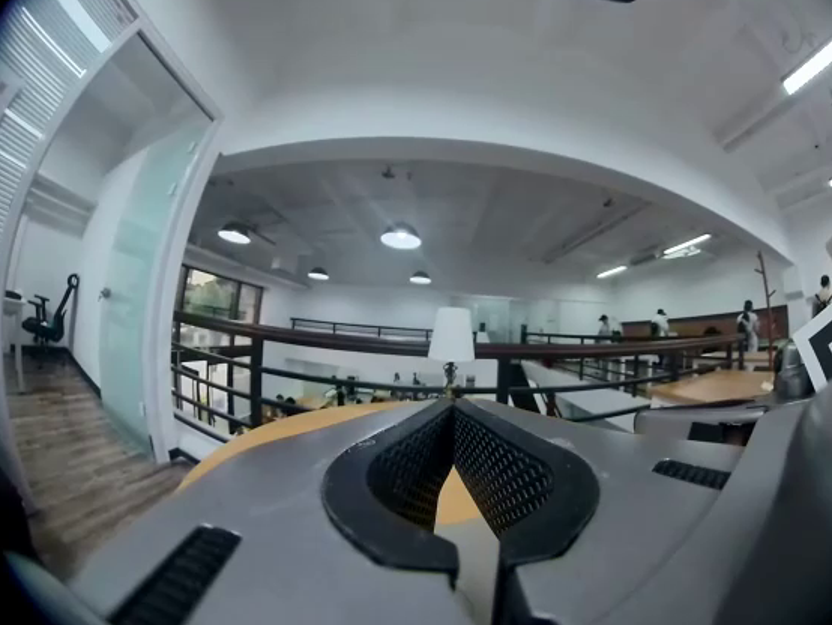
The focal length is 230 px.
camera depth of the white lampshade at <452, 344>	69.8 centimetres.
